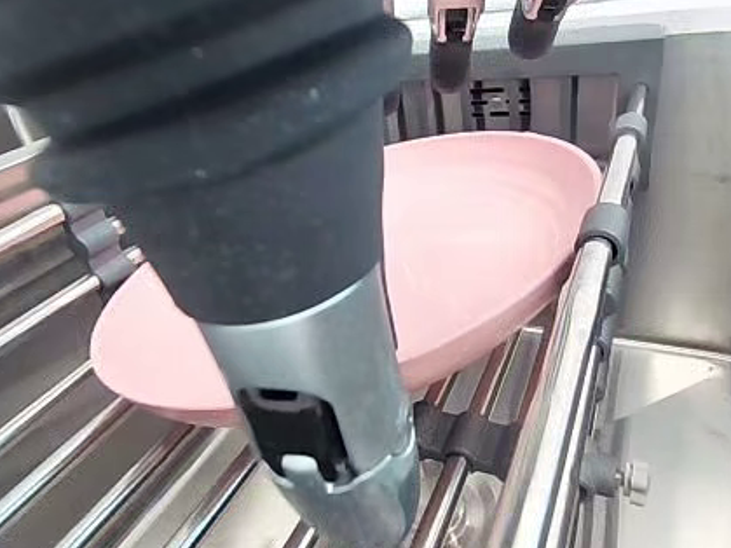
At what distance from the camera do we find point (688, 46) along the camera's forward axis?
276 mm

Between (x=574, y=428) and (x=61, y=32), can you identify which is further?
(x=574, y=428)

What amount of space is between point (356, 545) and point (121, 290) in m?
0.191

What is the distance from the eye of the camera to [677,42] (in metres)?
0.278

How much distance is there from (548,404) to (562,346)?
0.066 feet

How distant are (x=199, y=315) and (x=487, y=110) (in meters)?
0.322

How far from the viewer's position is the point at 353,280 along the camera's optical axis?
6.3 centimetres

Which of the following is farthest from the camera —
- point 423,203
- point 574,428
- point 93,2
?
point 423,203

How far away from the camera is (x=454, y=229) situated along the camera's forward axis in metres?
0.252

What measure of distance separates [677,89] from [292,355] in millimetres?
307

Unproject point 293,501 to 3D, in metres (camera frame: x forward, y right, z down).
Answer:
(0.083, -0.011, 0.035)

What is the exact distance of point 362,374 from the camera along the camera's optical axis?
70 mm

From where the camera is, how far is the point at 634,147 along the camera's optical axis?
225 millimetres

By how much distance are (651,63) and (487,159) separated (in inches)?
4.47

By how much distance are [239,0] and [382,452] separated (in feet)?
0.202

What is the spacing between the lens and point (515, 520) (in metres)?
0.077

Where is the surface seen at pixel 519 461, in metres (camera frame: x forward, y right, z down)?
(0.087, 0.025, 0.031)

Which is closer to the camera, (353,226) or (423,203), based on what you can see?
(353,226)

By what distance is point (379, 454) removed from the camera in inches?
3.08

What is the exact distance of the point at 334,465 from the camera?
0.248ft

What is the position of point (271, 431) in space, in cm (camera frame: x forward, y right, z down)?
(7.2, -1.3, 2.1)

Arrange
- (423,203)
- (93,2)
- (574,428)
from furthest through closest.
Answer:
(423,203)
(574,428)
(93,2)
